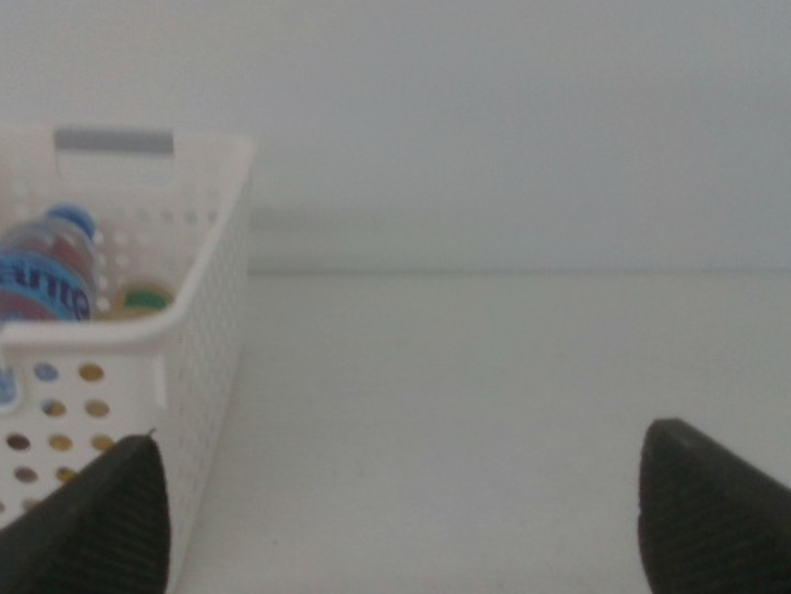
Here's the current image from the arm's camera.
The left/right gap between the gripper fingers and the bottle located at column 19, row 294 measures 172 millimeters left.
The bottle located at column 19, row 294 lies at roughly 367 millimeters from the camera.
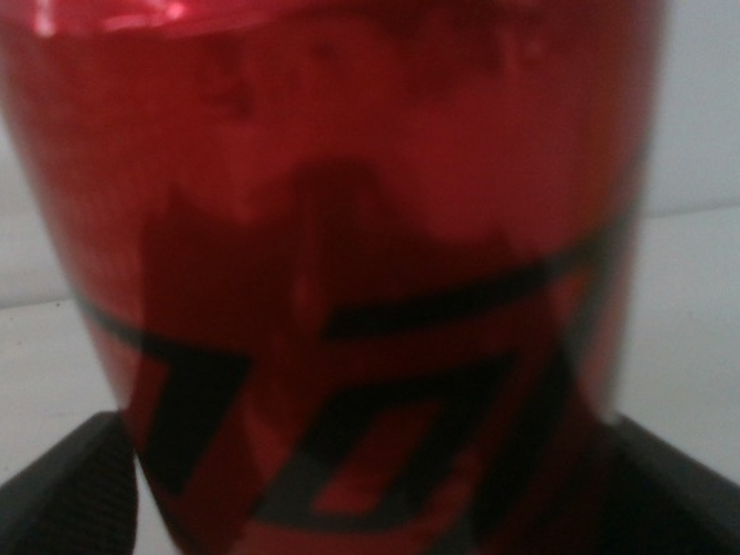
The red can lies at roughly 223 millimeters from the camera.
